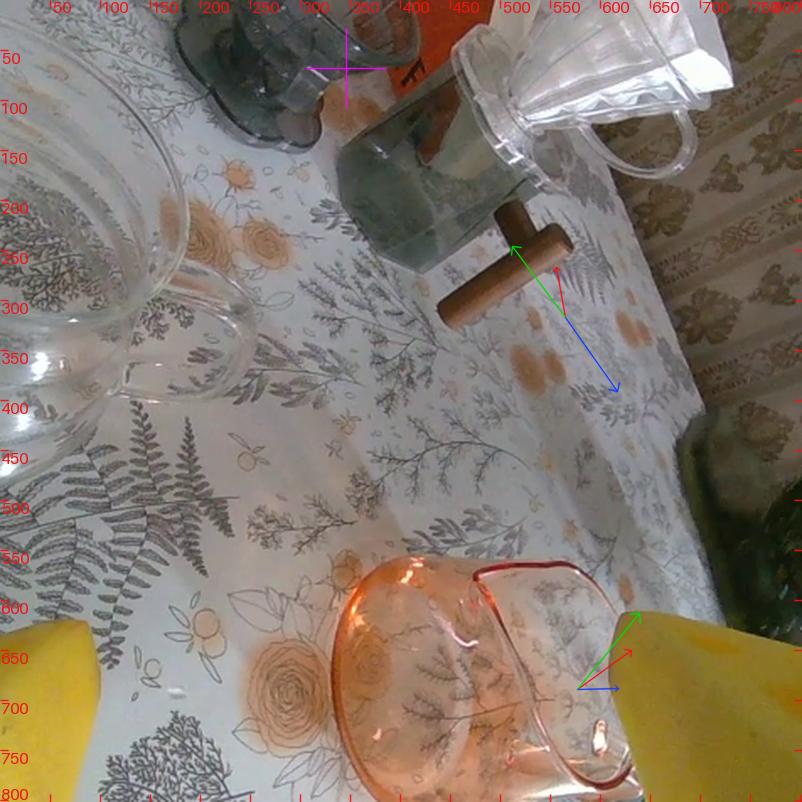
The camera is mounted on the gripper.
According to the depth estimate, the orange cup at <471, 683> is thirty-one centimetres from the camera.
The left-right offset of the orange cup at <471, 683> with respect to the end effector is six centimetres right.
